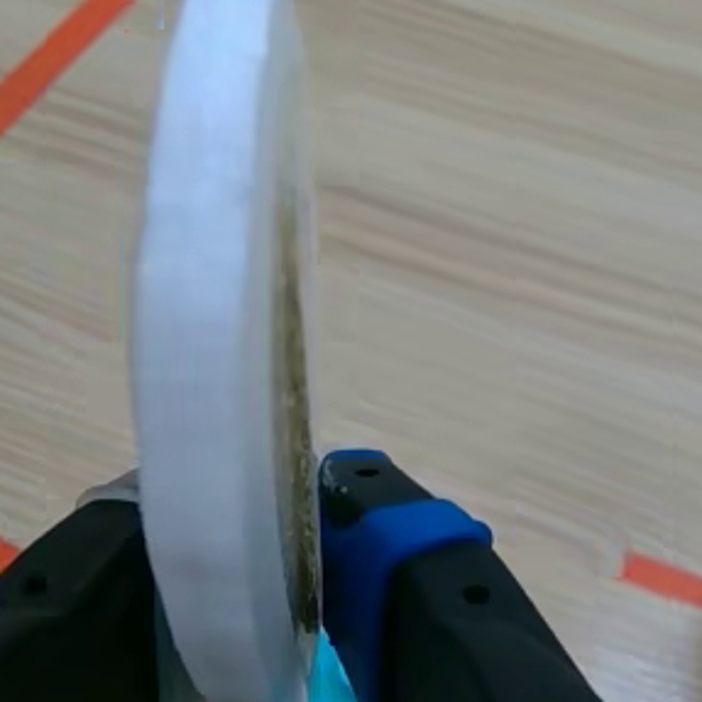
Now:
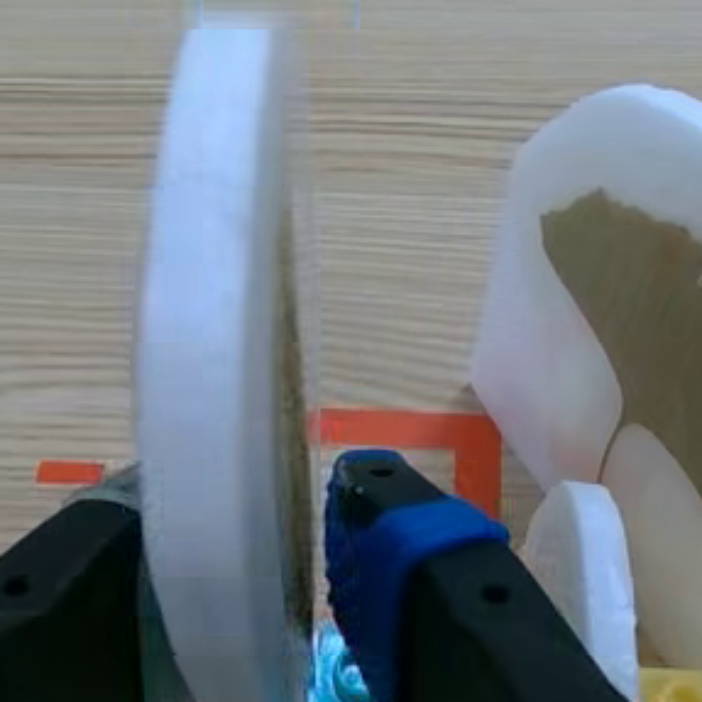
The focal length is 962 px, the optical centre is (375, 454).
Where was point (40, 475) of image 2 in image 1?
hidden
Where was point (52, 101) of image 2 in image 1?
[451, 227]
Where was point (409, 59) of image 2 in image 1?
out of view
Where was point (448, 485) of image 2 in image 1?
out of view
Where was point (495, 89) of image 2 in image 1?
out of view
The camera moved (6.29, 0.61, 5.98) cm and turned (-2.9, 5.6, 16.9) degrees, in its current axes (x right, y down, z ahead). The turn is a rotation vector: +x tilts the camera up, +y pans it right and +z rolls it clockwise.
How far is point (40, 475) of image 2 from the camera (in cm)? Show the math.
Match in image 1: hidden, so can't triangulate
Estimated depth ≈ 21.9 cm
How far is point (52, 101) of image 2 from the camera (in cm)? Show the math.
Match in image 1: (451, 227)
Lens distortion: small
Corrected for the turn = (451, 227) rotated by (2.9, -5.6, -16.9) degrees = (281, 177)
Shift in x = 281 - 52 = 229 px
Pixels from centre = 281 - 375 = -94 px
Depth = (focal length · move right - pixels from centre · move ahead) / shift = (962 · 6.29 - (-94) · 5.98) / 229 = (6050.98 - (-562.12)) / 229 = 6613.1 / 229 = 28.9 cm
